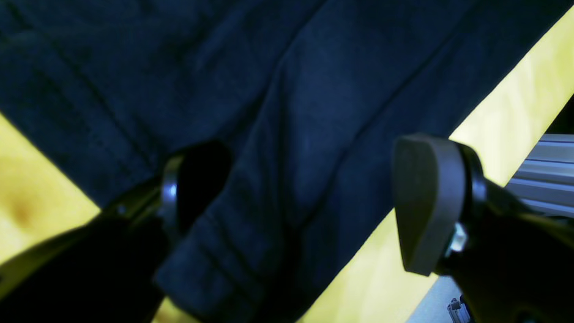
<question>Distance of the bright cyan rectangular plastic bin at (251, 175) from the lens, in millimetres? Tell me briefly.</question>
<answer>This photo doesn't show any bright cyan rectangular plastic bin.</answer>
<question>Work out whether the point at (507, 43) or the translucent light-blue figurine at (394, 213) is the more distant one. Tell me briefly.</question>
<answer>I can't tell, because I don't see any translucent light-blue figurine.</answer>
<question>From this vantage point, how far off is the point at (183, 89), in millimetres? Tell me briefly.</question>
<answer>Its depth is about 115 mm.</answer>
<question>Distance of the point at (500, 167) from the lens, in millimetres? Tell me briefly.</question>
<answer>Depth: 230 mm.</answer>
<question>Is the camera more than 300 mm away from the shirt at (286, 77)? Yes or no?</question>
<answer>No</answer>
